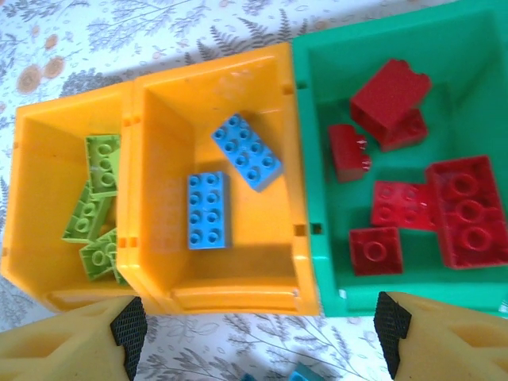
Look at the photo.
- Does the robot need to move its hand up or down, as its camera sees things, to point at the green bin @ (484, 95)?
- Up in the wrist-cam view.
- Along the gripper's forward direction, how far do the fingertips have left to the green bin @ (484, 95)? Round it.
- Looks like 12 centimeters.
- Report the distance the mid orange bin @ (167, 159) lies ahead of the fingertips along the gripper's heading. Round it.
- I'd say 17 centimeters.
- how much left or right till im lined up with the mid orange bin @ (167, 159)
Round it.
- Close to 7 centimeters left.
- is the gripper right of the green bin @ (484, 95)
- no
